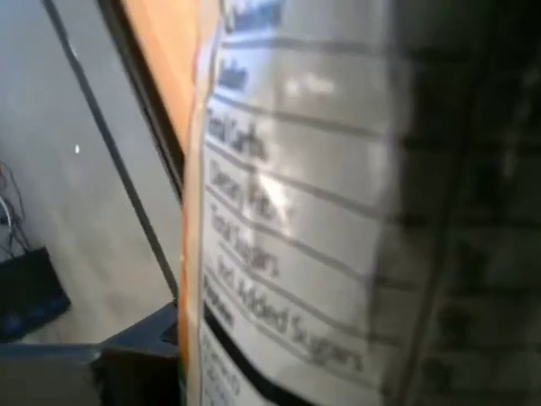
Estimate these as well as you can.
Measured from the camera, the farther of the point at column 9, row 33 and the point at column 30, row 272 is the point at column 30, row 272.
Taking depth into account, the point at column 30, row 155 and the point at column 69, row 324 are 1.21 m apart.
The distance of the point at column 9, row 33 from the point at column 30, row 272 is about 1.44 m.
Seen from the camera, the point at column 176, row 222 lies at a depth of 1.77 m.
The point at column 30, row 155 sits 2.25 m from the camera.
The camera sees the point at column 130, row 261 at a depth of 2.04 m.
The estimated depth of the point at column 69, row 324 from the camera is 2.61 m.
